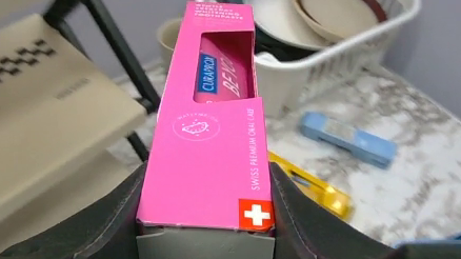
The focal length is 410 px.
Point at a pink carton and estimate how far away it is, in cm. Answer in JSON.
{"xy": [205, 242], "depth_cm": 10.9}
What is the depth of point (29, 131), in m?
0.45
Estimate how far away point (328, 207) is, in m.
0.63
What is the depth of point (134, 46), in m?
0.82
